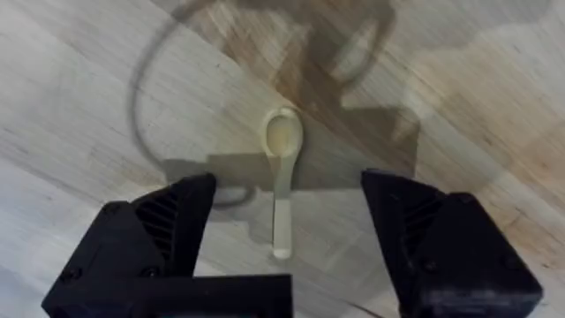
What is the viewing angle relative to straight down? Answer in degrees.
around 26 deg
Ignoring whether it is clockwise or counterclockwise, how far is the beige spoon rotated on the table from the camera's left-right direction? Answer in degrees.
around 89 deg
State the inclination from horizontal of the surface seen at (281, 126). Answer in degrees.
around 11 deg
